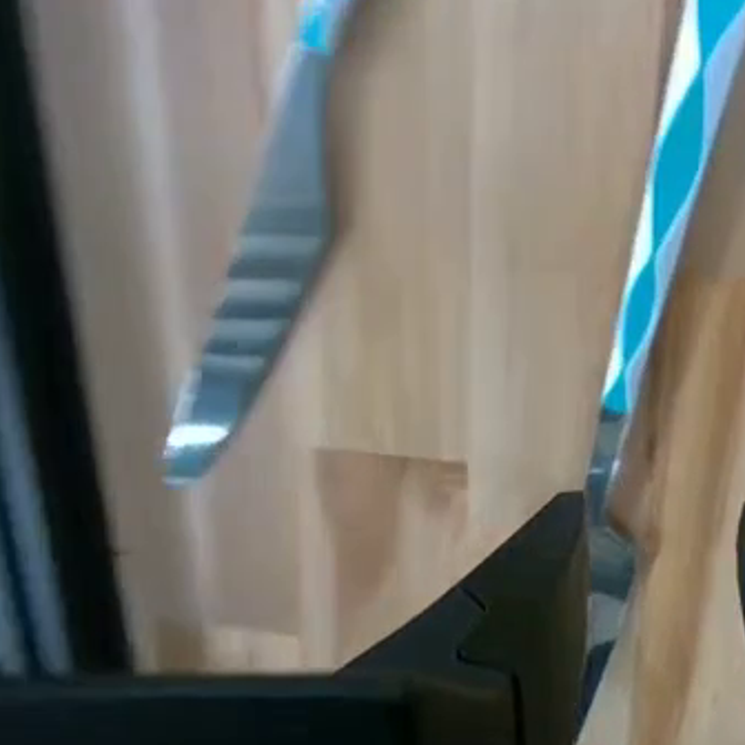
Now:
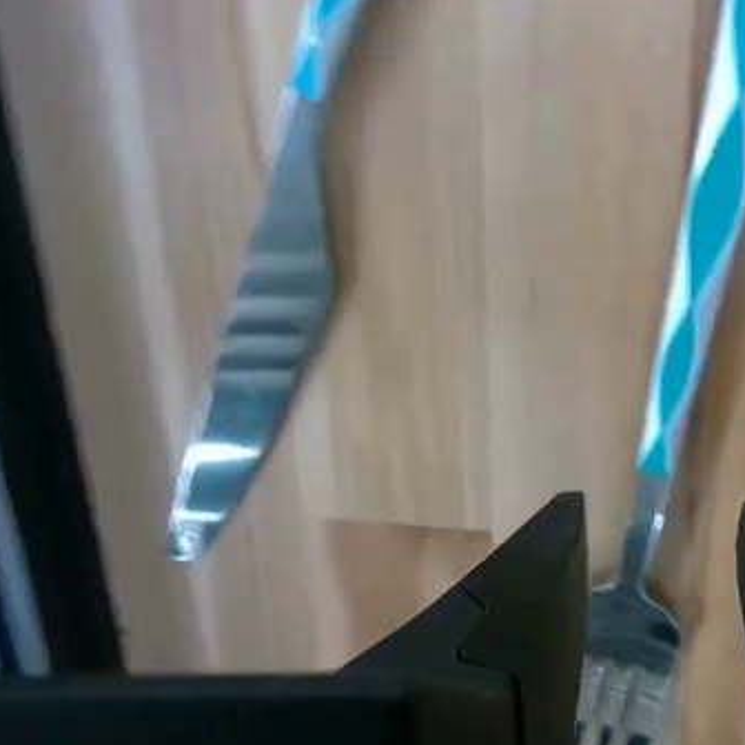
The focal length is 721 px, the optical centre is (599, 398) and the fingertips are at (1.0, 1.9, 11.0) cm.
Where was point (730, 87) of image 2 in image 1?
[692, 60]
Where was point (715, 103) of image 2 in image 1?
[678, 74]
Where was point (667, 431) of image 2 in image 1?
[629, 371]
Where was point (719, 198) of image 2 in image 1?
[680, 160]
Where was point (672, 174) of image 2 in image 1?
[641, 138]
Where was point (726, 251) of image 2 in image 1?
[685, 210]
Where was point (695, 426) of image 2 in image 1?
[655, 369]
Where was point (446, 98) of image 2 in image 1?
[440, 60]
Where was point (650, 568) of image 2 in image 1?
[612, 502]
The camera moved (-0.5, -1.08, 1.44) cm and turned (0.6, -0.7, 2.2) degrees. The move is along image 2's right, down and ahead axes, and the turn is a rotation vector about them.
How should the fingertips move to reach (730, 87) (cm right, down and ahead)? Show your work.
Match in image 1: (692, 60)
Lens distortion: small
With the camera's turn undone = (692, 60) rotated by (-0.6, 0.7, -2.2) degrees = (688, 65)
Disparity in x = 688 − 730 = -42 px
Pixels from centre = 688 − 599 = 89 px
Depth = (focal length × move right − pixels from centre × move ahead) ÷ disparity = (721 × (-0.5) − 89 × 1.44) ÷ (-42) = (-360.5 − 128.16) ÷ (-42) = -488.66 ÷ (-42) = 11.6 cm
Right of the camera = (x − centre x) × depth ÷ focal length = (730 − 599) × 11.6 ÷ 721 = 2.1 cm
Down from the camera = (y − centre y) × depth ÷ focal length = (87 − 398) × 11.6 ÷ 721 = -5.0 cm
From the fingertips = (right, down, depth) − fingertips = (2.1, -5.0, 11.6) − (1.0, 1.9, 11.0) = (1.1, -6.9, 0.6) cm
If I closed now, would that point be between the fingertips? no
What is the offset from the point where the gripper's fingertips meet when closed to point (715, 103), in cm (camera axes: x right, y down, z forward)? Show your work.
Match in image 1: (678, 74)
Lens distortion: small
With the camera's turn undone = (678, 74) rotated by (-0.6, 0.7, -2.2) degrees = (674, 80)
Disparity in x = 674 − 715 = -41 px
Pixels from centre = 674 − 599 = 75 px
Depth = (focal length × move right − pixels from centre × move ahead) ÷ disparity = (721 × (-0.5) − 75 × 1.44) ÷ (-41) = (-360.5 − 108) ÷ (-41) = -468.5 ÷ (-41) = 11.4 cm
Right of the camera = (x − centre x) × depth ÷ focal length = (715 − 599) × 11.4 ÷ 721 = 1.8 cm
Down from the camera = (y − centre y) × depth ÷ focal length = (103 − 398) × 11.4 ÷ 721 = -4.7 cm
From the fingertips = (right, down, depth) − fingertips = (1.8, -4.7, 11.4) − (1.0, 1.9, 11.0) = (0.8, -6.6, 0.4) cm
If I closed now, would that point be between the fingertips? no
